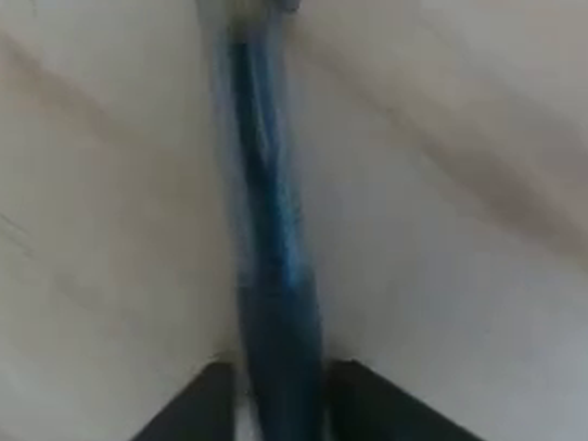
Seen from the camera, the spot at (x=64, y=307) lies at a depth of 10 cm.
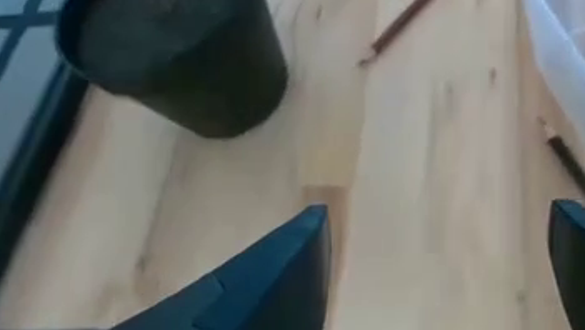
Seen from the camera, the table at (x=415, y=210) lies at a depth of 30 cm.
